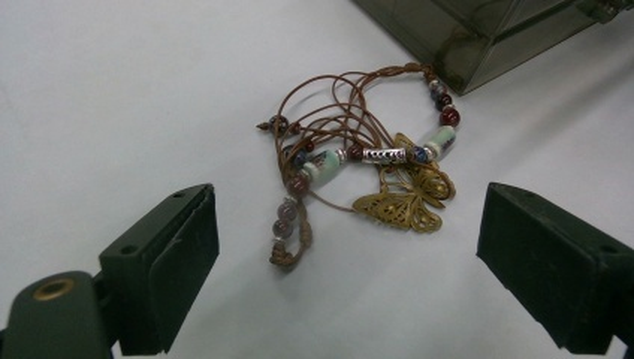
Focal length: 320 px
Where in the image do you see the box, and how far from the camera (in centimeters)?
Answer: (x=479, y=38), 14.4 centimetres
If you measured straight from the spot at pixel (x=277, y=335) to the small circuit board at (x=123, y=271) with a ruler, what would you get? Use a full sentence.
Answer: The camera can't see the small circuit board from here.
